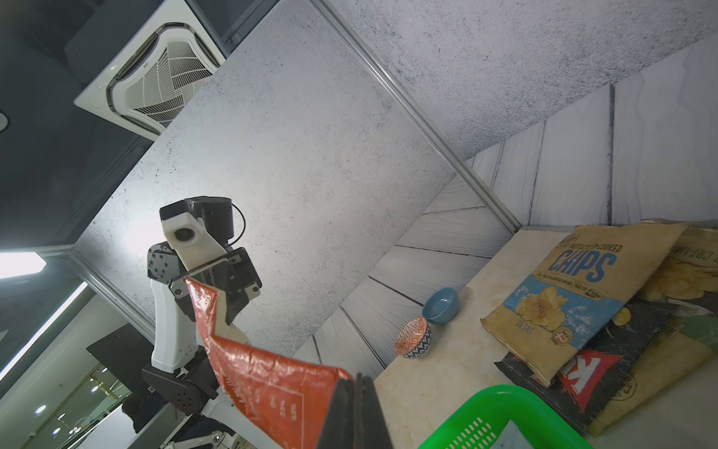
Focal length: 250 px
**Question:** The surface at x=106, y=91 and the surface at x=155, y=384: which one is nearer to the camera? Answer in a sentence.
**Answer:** From the camera's viewpoint, the closer of the surface at x=106, y=91 and the surface at x=155, y=384 is the surface at x=155, y=384.

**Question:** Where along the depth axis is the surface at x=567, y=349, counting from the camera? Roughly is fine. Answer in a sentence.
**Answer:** In camera coordinates, the surface at x=567, y=349 has a depth of 0.35 m.

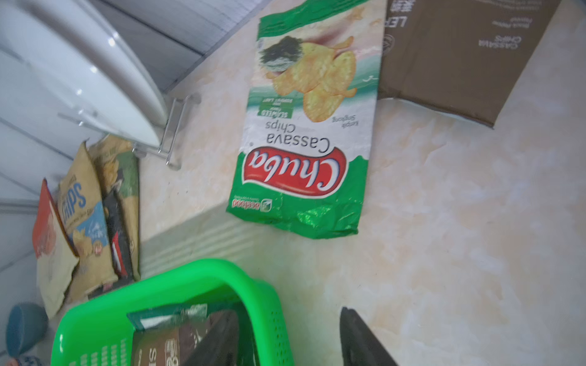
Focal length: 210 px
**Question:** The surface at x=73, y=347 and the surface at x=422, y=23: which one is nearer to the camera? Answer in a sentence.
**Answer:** From the camera's viewpoint, the closer of the surface at x=73, y=347 and the surface at x=422, y=23 is the surface at x=422, y=23.

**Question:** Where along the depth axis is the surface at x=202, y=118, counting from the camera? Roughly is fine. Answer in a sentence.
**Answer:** In camera coordinates, the surface at x=202, y=118 has a depth of 0.36 m.

